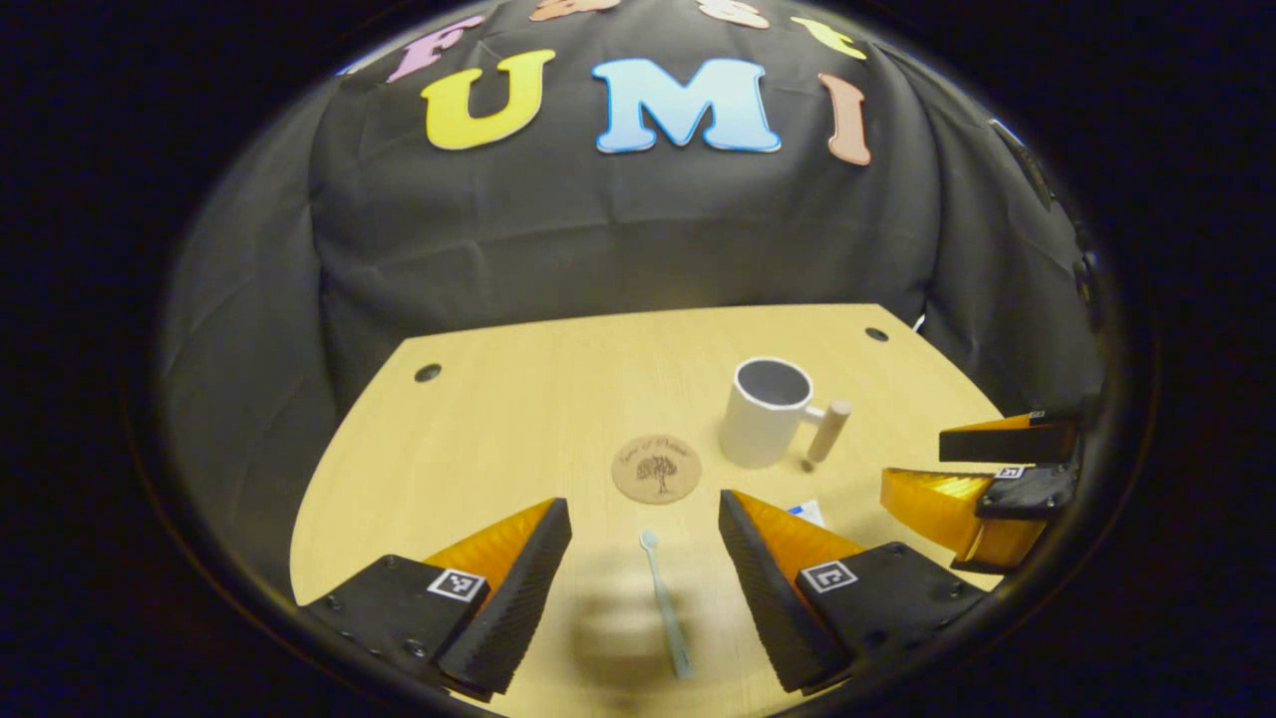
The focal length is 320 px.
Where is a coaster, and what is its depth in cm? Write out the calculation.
Location: (658, 462)
Edge pixels: (612, 469), (701, 469)
Size in the image = 701 - 612 = 89 px
Physical size: about 10.0 cm
Distance = focal length * physical size / size in the image = 320 * 10.0 / 89 = 36.0 cm
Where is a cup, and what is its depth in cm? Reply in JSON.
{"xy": [773, 387], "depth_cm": 35.3}
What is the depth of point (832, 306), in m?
0.698
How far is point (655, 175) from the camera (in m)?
0.582
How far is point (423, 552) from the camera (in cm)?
23.3
